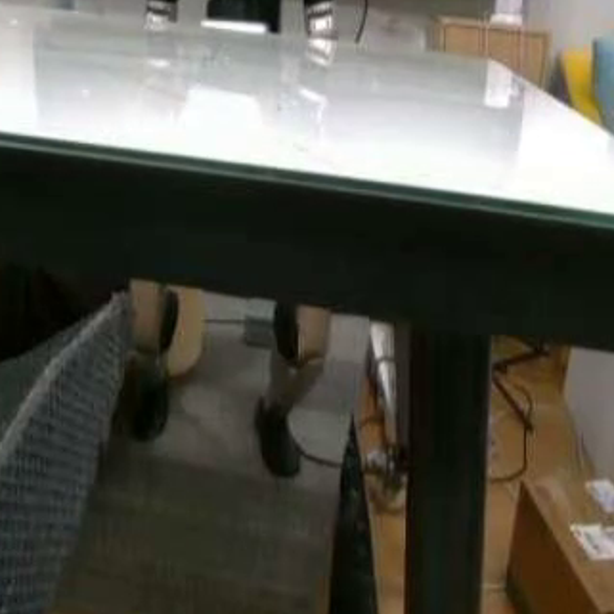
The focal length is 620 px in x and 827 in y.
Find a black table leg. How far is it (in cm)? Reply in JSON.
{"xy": [450, 362], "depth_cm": 32.3}
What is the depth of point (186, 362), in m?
1.512
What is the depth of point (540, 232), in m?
0.240
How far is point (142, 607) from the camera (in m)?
1.050
